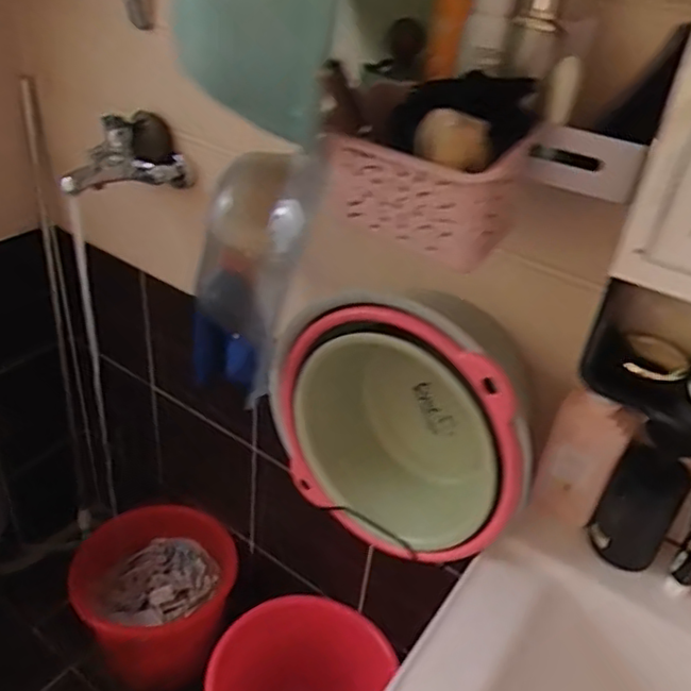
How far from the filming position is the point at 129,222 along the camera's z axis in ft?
4.318

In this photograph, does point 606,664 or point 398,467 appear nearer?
point 606,664

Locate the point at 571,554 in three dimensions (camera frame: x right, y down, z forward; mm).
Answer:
(301, 278, 885)

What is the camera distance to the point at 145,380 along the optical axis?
4.983 ft

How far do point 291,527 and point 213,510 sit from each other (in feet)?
0.738

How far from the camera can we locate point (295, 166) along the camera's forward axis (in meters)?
0.792

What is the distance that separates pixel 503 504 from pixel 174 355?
0.892m

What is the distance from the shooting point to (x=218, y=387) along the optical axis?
1.496 metres

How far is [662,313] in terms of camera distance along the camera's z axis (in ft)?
2.435

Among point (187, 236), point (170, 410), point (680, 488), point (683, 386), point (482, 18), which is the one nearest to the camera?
point (482, 18)

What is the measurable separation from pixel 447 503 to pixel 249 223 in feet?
1.725

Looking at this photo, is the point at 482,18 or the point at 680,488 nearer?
the point at 482,18

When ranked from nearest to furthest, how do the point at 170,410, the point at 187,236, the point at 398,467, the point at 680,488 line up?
the point at 680,488 < the point at 398,467 < the point at 187,236 < the point at 170,410

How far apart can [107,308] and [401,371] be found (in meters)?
0.768

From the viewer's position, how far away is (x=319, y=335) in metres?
0.903

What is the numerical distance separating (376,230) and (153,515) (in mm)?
1177

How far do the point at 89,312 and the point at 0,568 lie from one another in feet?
2.698

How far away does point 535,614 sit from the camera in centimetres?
84.1

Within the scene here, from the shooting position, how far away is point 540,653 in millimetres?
836

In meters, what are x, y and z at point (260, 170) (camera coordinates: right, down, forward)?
(-0.102, -0.211, 0.802)

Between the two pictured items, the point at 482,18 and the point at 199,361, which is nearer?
the point at 482,18

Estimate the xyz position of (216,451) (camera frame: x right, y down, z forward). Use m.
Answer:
(-0.310, 0.253, 1.593)

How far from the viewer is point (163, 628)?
1372 mm
